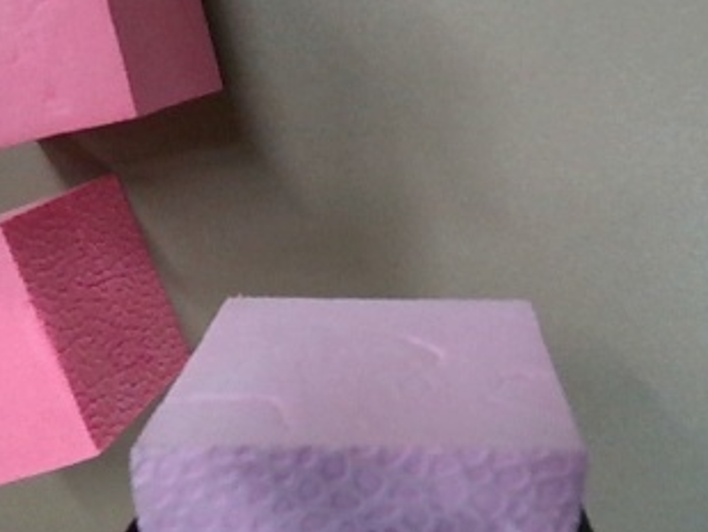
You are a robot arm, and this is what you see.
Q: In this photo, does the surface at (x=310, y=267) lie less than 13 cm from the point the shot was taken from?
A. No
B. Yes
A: A
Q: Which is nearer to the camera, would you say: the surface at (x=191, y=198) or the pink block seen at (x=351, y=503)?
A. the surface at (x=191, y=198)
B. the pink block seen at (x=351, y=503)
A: B
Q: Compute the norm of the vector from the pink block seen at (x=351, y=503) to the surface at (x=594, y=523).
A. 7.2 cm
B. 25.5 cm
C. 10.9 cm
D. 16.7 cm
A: D
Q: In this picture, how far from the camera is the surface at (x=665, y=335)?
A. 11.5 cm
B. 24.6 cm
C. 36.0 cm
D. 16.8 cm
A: B
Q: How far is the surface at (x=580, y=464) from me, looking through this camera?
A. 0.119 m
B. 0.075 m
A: A
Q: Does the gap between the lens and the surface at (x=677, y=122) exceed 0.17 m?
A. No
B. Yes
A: B
